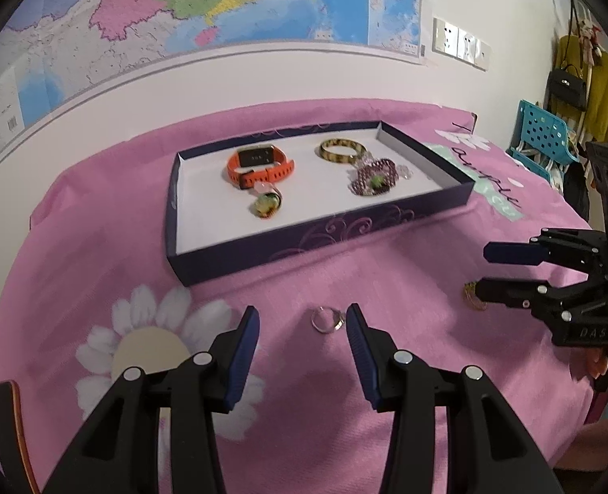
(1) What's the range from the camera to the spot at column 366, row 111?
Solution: It's 40.3 centimeters away.
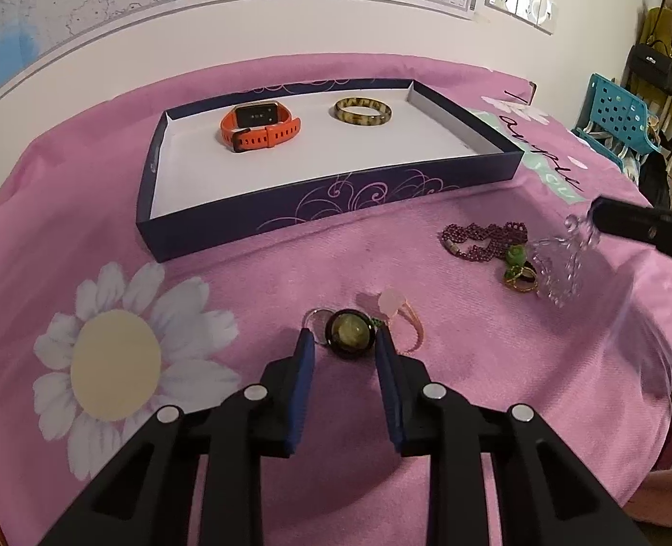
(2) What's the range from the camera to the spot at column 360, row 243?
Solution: It's 17.0 centimeters away.
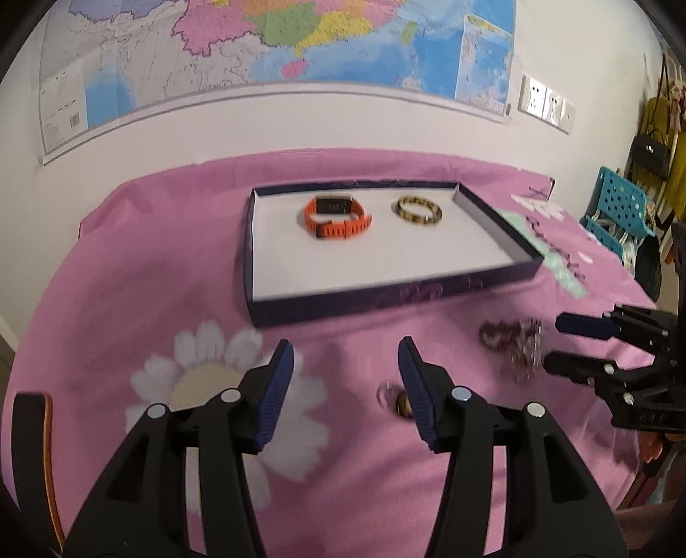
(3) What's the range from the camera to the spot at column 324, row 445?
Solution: It's 12.7 centimeters away.
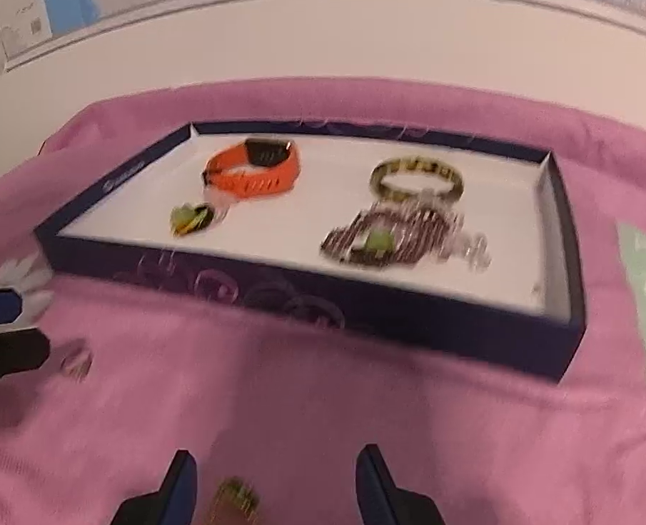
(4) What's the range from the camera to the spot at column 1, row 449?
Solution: It's 13.8 centimeters away.
